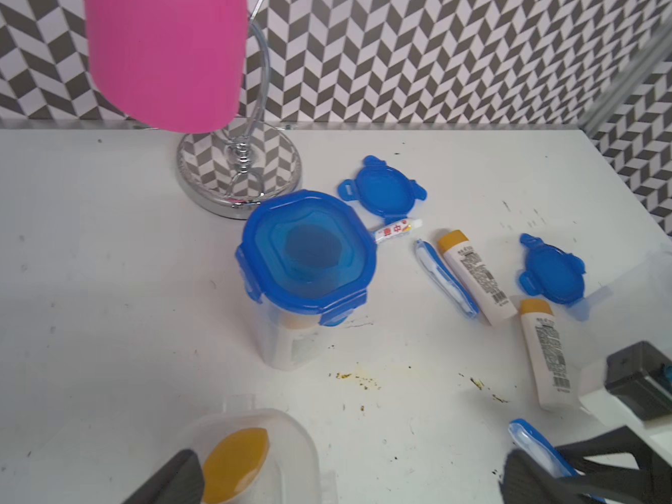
The open jar at (296, 440) appears at a camera distance of 286 millimetres.
From where the picture was taken, the spot at (571, 338) is about 409 millimetres away.
The estimated depth of the spot at (134, 186) from the camera is 382 millimetres.
Between the open jar at (296, 440) and the spot at (9, 53), the distance is 458 millimetres.
The distance between the lens and the spot at (51, 372) is 272 millimetres.
